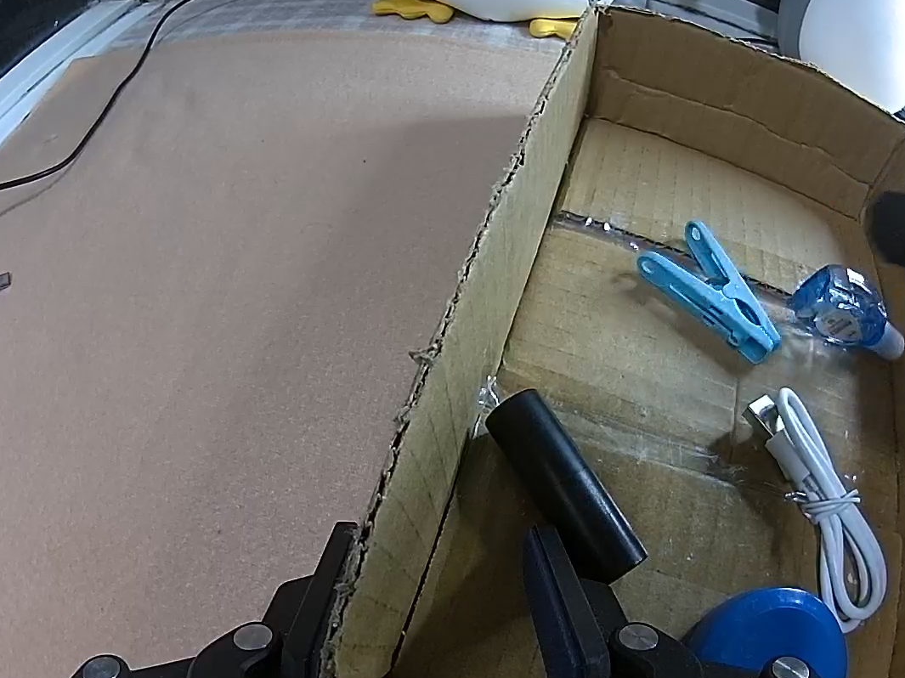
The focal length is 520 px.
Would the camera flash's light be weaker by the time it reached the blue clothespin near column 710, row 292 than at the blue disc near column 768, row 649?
Yes.
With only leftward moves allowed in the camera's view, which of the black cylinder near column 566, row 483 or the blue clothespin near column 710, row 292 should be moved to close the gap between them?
The blue clothespin.
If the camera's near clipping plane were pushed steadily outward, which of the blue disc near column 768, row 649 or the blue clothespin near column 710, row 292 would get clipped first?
The blue disc.
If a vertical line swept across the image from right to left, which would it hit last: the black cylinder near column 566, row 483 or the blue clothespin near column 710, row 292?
The black cylinder.
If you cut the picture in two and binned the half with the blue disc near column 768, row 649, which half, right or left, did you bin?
Right.
